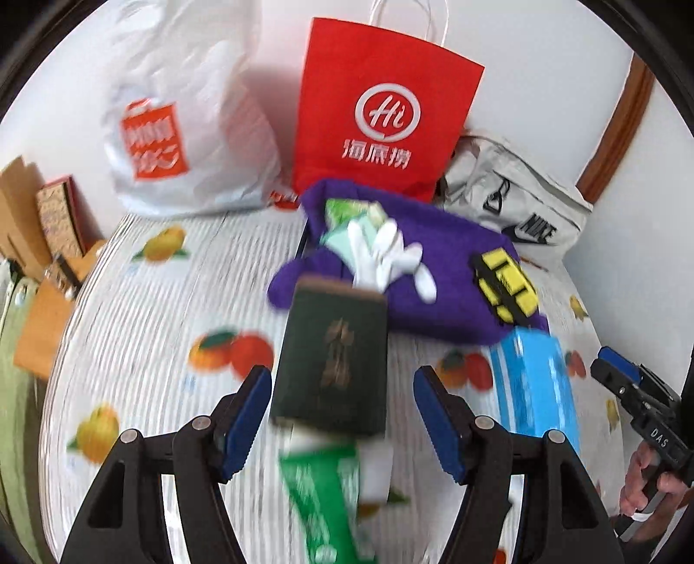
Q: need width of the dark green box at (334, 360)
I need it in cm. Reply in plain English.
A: In reality, the dark green box at (334, 360) is 7.7 centimeters wide.
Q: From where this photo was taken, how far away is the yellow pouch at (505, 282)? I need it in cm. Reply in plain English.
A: Looking through the camera, the yellow pouch at (505, 282) is about 32.7 centimeters away.
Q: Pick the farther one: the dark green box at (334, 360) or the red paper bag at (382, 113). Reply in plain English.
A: Ranking the dark green box at (334, 360) and the red paper bag at (382, 113) by depth, the farther comes out as the red paper bag.
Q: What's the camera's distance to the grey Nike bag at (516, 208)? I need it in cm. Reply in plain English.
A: In camera coordinates, the grey Nike bag at (516, 208) has a depth of 35.3 centimeters.
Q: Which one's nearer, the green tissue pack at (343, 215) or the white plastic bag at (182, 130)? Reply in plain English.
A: Between the white plastic bag at (182, 130) and the green tissue pack at (343, 215), the nearer to the camera turns out to be the white plastic bag.
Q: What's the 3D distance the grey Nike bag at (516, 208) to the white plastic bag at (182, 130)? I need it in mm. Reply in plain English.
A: As the crow flies, the grey Nike bag at (516, 208) to the white plastic bag at (182, 130) is 477 millimeters.
